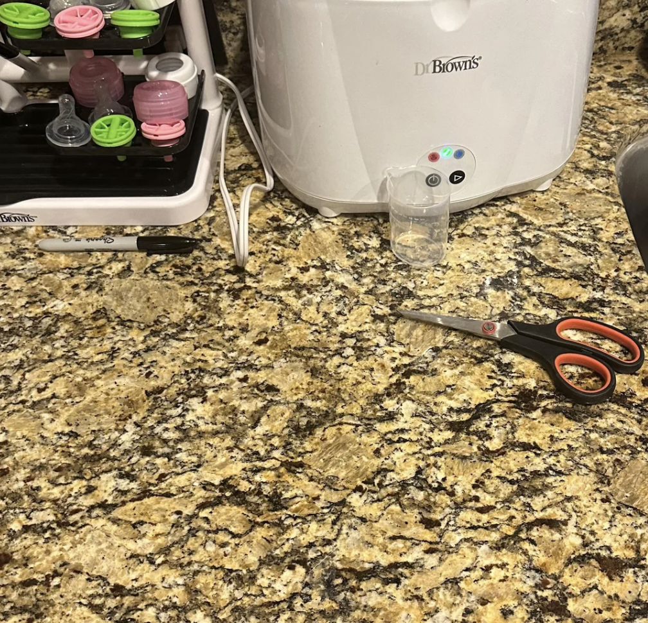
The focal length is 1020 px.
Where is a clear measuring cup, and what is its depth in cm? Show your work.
Pixel: (418, 214)
Edge pixels: (414, 167), (422, 265)
Size in the image = sqrt((422 - 414)**2 + (265 - 167)**2) = 98 px
Actual size ~ 9.0 cm
Depth = focal length * actual size / size in the image = 1020 * 9.0 / 98 = 93.7 cm
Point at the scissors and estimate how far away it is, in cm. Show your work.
Pixel: (554, 348)
Edge pixels: (400, 309), (636, 370)
Size in the image = sqrt((636 - 400)**2 + (370 - 309)**2) = 244 px
Actual size ~ 20.1 cm
Depth = focal length * actual size / size in the image = 1020 * 20.1 / 244 = 84.0 cm
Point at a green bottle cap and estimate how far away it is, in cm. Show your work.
Pixel: (135, 22)
Edge pixels: (110, 22), (159, 22)
Size in the image = 159 - 110 = 49 px
Actual size ~ 4.1 cm
Depth = focal length * actual size / size in the image = 1020 * 4.1 / 49 = 85.3 cm
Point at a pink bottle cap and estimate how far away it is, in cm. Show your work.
Pixel: (161, 101)
Edge pixels: (133, 99), (188, 104)
Size in the image = sqrt((188 - 133)**2 + (104 - 99)**2) = 55 px
Actual size ~ 5.0 cm
Depth = focal length * actual size / size in the image = 1020 * 5.0 / 55 = 92.7 cm
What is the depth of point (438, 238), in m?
0.94
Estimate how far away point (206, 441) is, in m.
0.81
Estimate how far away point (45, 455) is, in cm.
80.6
